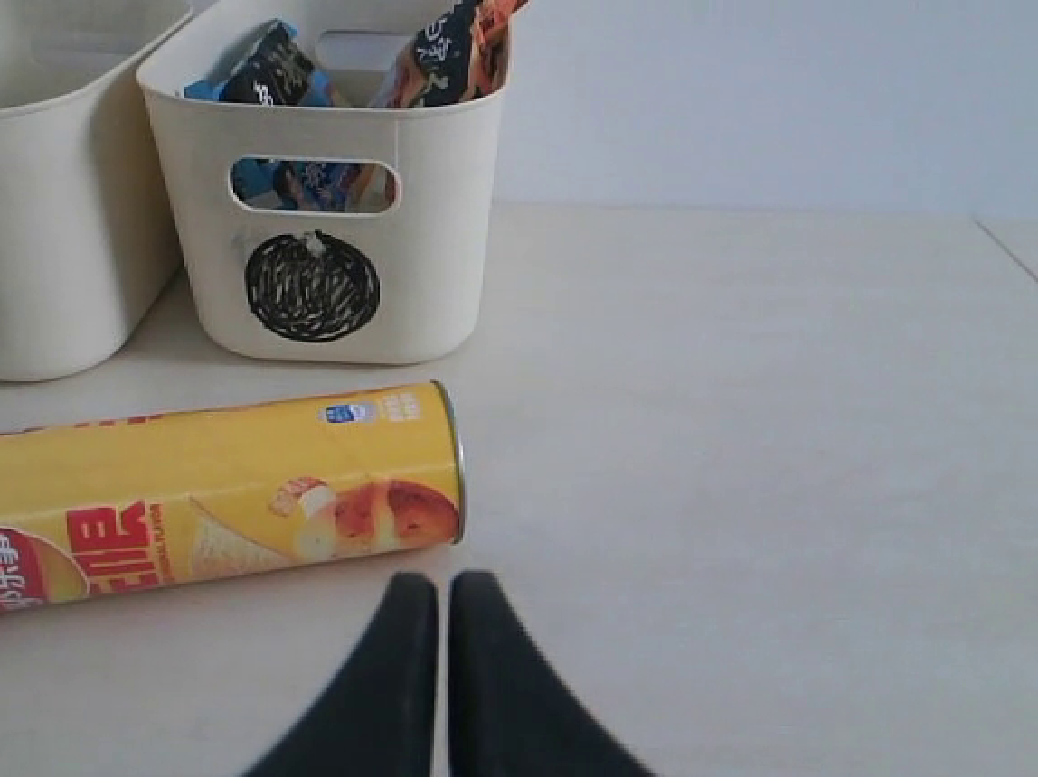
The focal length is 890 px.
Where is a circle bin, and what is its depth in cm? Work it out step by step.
Pixel: (409, 257)
Edge pixels: (167, 182), (492, 182)
Apparent size = 492 − 167 = 325 px
Actual size ≈ 15.7 cm
Distance from the camera = focal length × actual size ÷ apparent size = 890 × 15.7 ÷ 325 = 43.0 cm
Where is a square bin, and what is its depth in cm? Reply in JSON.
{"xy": [31, 243], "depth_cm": 41.5}
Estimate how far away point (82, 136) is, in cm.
41.4
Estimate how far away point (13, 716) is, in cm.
30.5
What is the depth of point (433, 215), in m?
0.425
